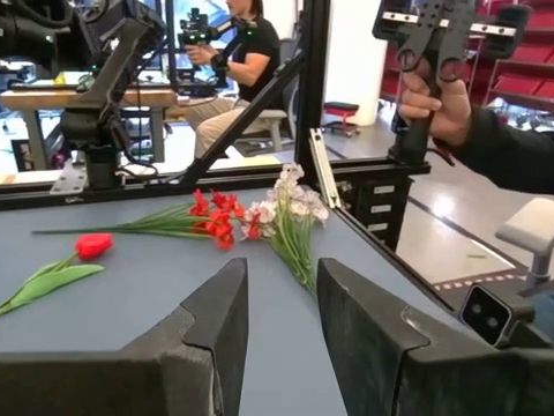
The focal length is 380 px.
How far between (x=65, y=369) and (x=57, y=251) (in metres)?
0.504

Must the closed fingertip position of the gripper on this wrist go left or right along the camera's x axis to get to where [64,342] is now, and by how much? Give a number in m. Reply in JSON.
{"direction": "left", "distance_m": 0.197}

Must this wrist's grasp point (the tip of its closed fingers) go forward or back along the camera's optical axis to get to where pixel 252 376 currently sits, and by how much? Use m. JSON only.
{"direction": "forward", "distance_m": 0.203}

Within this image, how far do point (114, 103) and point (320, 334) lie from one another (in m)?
0.473

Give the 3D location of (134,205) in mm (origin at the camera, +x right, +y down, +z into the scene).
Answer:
(-234, -5, 598)

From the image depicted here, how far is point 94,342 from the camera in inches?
12.94

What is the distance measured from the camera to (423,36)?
40.4 centimetres

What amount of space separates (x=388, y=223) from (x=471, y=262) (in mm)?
1691

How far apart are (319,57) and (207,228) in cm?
35.7

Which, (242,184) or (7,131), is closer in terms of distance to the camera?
(242,184)

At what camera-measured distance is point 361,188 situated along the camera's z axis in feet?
2.543

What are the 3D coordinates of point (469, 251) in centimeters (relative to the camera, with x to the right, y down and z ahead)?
(117.0, 26.6, 236.8)

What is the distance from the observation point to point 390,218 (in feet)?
2.702

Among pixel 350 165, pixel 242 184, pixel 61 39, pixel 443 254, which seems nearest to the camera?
pixel 61 39

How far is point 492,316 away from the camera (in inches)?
13.69

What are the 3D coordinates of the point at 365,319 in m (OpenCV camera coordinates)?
(0.017, 0.021, 0.073)

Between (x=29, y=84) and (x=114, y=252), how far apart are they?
1748mm

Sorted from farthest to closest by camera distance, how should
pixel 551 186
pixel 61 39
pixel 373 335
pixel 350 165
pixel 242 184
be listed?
pixel 350 165 → pixel 242 184 → pixel 551 186 → pixel 61 39 → pixel 373 335

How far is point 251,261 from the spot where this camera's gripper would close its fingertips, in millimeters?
364

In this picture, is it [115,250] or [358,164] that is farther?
[358,164]

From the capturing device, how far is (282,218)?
518 mm

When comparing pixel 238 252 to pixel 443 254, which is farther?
pixel 443 254

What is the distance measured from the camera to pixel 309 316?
386mm

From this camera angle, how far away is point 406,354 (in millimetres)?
60

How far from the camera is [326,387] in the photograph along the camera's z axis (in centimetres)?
30.8

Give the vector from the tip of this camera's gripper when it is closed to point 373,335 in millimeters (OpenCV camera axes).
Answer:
(16, 3, -40)
